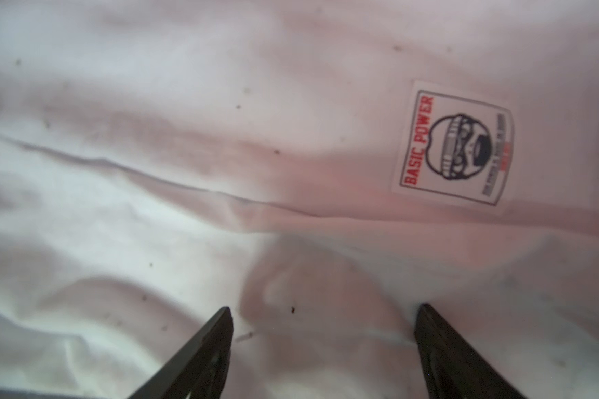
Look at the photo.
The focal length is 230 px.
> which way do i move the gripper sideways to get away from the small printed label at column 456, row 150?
Left
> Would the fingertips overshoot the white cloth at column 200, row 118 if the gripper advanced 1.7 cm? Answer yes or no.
No
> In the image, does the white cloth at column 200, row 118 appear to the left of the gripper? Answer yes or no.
Yes
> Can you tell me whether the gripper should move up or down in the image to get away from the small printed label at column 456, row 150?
Down
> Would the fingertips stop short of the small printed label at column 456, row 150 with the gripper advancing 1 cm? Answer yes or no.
Yes
